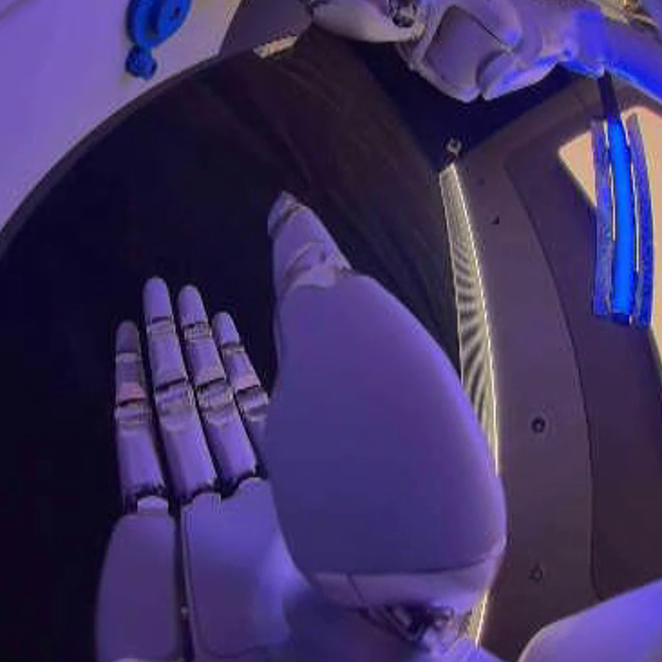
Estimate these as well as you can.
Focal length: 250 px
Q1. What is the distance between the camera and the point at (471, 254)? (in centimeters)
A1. I'd estimate 184.2cm.

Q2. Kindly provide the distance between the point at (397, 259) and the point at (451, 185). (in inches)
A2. Somewhere around 69.2in.

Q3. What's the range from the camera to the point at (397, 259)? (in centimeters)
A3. Around 117.8cm.

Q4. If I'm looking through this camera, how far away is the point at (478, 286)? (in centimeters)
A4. Around 168.0cm.

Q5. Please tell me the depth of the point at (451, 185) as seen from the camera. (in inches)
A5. Around 90.1in.

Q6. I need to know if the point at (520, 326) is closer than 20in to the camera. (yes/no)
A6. No

